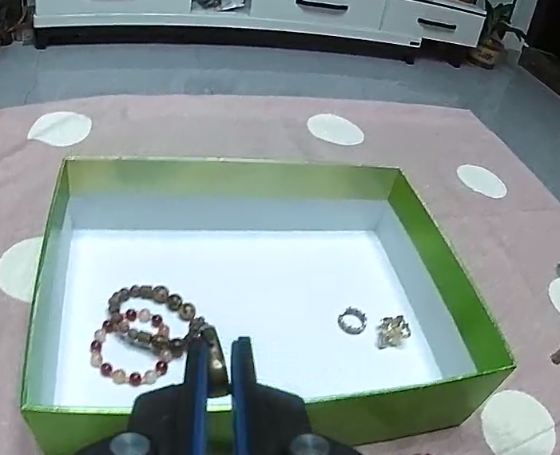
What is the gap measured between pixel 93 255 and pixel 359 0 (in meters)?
1.878

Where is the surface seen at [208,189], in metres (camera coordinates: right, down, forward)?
(-0.055, -0.029, 0.376)

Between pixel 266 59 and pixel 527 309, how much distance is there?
1.651 meters

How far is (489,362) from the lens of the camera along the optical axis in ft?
0.945

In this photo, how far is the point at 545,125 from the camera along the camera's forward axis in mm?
2050

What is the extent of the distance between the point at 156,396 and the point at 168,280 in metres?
0.269

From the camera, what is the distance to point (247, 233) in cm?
41.3

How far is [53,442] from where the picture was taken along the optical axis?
0.697 feet

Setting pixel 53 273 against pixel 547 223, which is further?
pixel 547 223

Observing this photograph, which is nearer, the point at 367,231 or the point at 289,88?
the point at 367,231

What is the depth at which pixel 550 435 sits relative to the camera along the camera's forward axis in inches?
12.32

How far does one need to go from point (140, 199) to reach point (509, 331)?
0.329m

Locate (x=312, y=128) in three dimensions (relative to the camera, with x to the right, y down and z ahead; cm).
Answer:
(4.0, -11.8, 58.1)

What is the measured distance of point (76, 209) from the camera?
360 mm

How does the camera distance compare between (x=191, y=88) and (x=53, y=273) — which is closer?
(x=53, y=273)

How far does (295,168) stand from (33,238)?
0.717 ft

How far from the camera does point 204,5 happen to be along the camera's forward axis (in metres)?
1.770

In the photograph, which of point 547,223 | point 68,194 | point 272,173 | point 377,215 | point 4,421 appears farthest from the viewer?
point 547,223

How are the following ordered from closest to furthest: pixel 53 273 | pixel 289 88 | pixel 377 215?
pixel 53 273, pixel 377 215, pixel 289 88

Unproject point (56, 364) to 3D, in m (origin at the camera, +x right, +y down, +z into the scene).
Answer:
(-0.138, 0.087, 0.276)

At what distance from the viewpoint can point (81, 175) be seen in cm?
34.1

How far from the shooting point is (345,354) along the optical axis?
34.0cm

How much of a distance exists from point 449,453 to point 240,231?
9.56 inches
